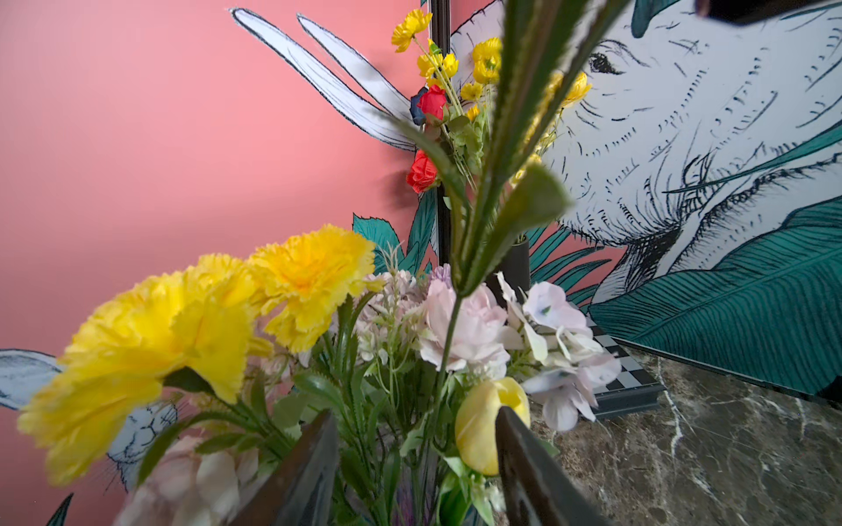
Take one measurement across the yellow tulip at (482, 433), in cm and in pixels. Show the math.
True size ≈ 4.3 cm
Edge pixels: (464, 462), (516, 382)
Apparent size = sqrt((516 - 464)^2 + (462 - 382)^2) = 95 px
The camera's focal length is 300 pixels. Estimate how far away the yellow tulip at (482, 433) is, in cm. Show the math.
Depth = focal length * true size / apparent size = 300 * 4.3 / 95 = 13.6 cm
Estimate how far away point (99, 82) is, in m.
0.27
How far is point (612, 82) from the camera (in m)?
0.52
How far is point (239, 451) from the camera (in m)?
0.13
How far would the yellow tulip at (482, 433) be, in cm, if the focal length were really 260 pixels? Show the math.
Depth = focal length * true size / apparent size = 260 * 4.3 / 95 = 11.8 cm
